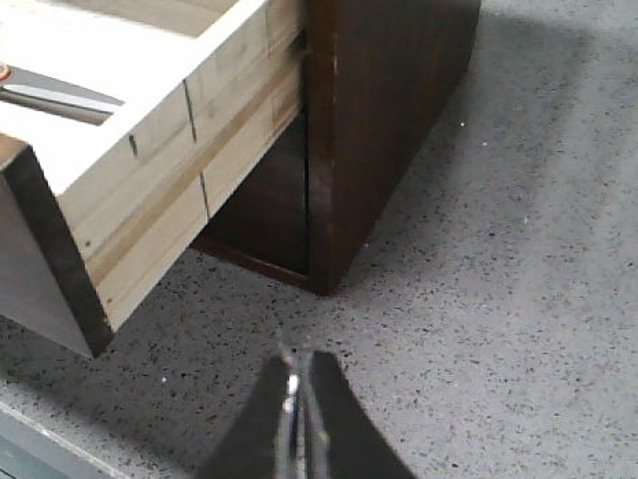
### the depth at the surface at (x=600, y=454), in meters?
0.295

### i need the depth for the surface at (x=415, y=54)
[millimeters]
349

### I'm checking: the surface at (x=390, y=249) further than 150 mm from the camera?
Yes

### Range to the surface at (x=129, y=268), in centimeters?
20.0

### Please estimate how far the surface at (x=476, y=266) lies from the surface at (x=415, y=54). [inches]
4.7

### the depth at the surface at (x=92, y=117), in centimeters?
26.2

